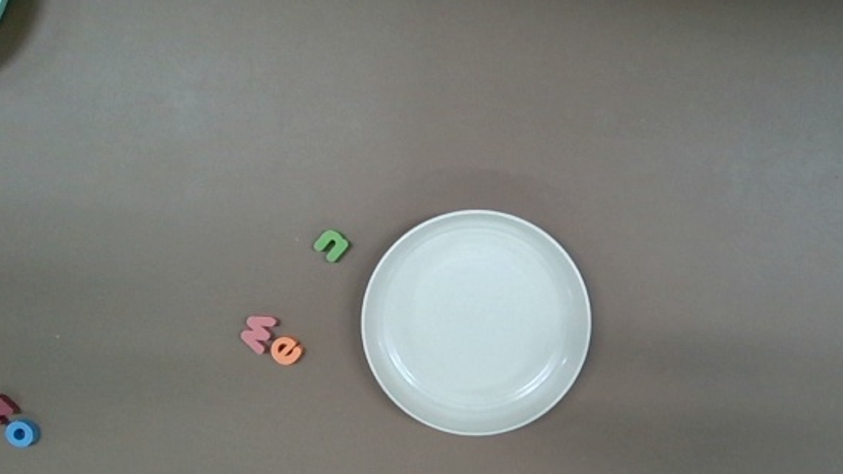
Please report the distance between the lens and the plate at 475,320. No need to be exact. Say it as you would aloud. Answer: Five hundred thirty-seven millimetres
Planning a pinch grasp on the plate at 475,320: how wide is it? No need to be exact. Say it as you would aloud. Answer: One hundred ninety-eight millimetres
